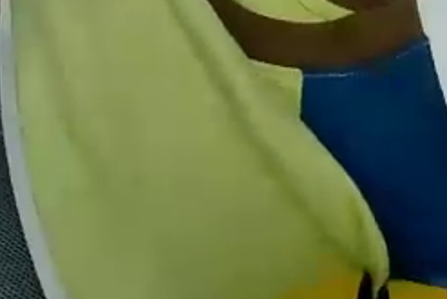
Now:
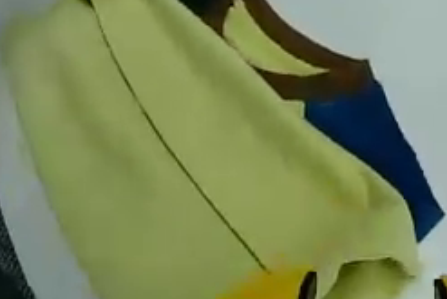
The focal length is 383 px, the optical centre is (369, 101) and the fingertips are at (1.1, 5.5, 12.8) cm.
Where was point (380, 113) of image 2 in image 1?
[420, 88]
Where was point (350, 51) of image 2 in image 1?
out of view
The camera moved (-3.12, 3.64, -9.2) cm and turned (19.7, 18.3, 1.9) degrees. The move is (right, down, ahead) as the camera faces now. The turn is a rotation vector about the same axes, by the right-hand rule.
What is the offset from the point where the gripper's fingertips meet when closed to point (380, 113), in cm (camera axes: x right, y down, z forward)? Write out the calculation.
In image 1: (420, 88)
Lens distortion: small
With the camera's turn undone = (420, 88) rotated by (-19.7, -18.3, -1.9) degrees = (297, 226)
Shift in y = 226 − 113 = 113 px
Pixels from centre = 226 − 101 = 125 px
Depth = (focal length × move down − pixels from centre × move ahead) ÷ shift = (383 × 3.64 − 125 × (-9.2)) ÷ 113 = (1394.12 − (-1150)) ÷ 113 = 2544.12 ÷ 113 = 22.5 cm
Right of the camera = (x − centre x) × depth ÷ focal length = (380 − 369) × 22.5 ÷ 383 = 0.6 cm
Down from the camera = (y − centre y) × depth ÷ focal length = (113 − 101) × 22.5 ÷ 383 = 0.7 cm
From the fingertips = (right, down, depth) − fingertips = (0.6, 0.7, 22.5) − (1.1, 5.5, 12.8) = (-0.5, -4.8, 9.7) cm
If I closed now, would that point be between the fingertips? no
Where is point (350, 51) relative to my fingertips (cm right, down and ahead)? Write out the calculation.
In image 1: out of view, so can't triangulate
Estimated depth ≈ 25.9 cm
Right of the camera = (x − centre x) × depth ÷ focal length = (350 − 369) × 25.9 ÷ 383 = -1.3 cm
Down from the camera = (y − centre y) × depth ÷ focal length = (51 − 101) × 25.9 ÷ 383 = -3.4 cm
From the fingertips = (right, down, depth) − fingertips = (-1.3, -3.4, 25.9) − (1.1, 5.5, 12.8) = (-2.4, -8.9, 13.1) cm
If I closed now, would that point be between the fingertips? no
